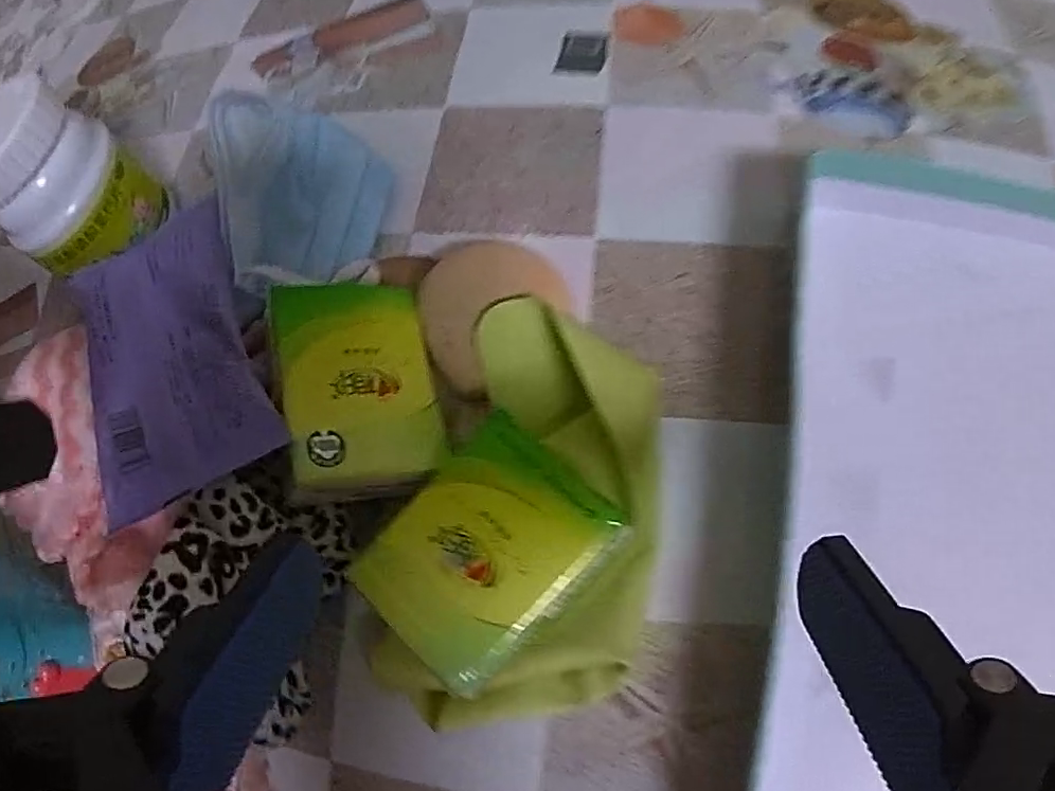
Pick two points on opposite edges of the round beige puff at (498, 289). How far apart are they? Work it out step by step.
True size ≈ 4.7 cm
Edge pixels: (429, 350), (539, 253)
Apparent size = √((539 − 429)² + (350 − 253)²) = 147 px
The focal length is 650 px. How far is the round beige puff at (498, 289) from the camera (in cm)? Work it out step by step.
Depth = focal length × true size ÷ apparent size = 650 × 4.7 ÷ 147 = 20.8 cm
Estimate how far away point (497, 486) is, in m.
0.164
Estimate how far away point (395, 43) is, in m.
0.273
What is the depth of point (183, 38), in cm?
30.5
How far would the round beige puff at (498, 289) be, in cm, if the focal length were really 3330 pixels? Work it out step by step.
Depth = focal length × true size ÷ apparent size = 3330 × 4.7 ÷ 147 = 106.5 cm
